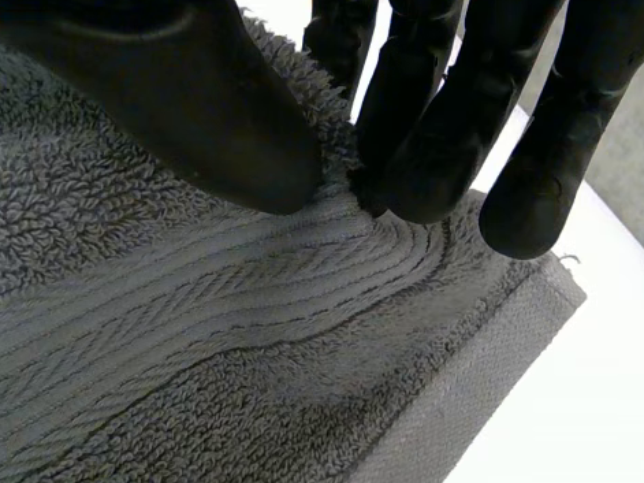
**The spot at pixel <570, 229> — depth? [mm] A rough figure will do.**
509

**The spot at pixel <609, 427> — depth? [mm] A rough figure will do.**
312

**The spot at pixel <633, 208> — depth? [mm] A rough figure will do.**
598

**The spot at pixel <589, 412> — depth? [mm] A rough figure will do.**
312

